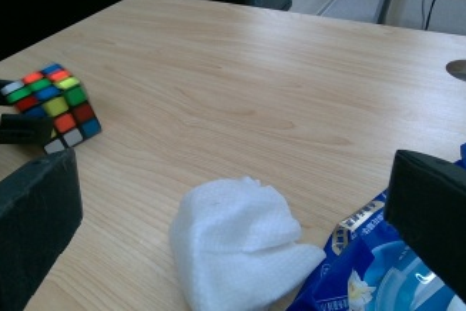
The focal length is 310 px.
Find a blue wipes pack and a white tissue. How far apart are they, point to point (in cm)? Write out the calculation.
Blue wipes pack: pixel (371, 277), depth: about 15.8 cm
White tissue: pixel (242, 264), depth: about 17.3 cm
Offset across the image: about 6.4 cm
Depth offset = 17.3 - 15.8 = 1.5 cm
Total distance = sqrt(offset across the image^2 + depth offset^2) = sqrt(6.4^2 + 1.5^2) = 6.6 cm
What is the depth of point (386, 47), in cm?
37.2
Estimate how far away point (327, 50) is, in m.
0.380
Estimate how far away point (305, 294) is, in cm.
16.4
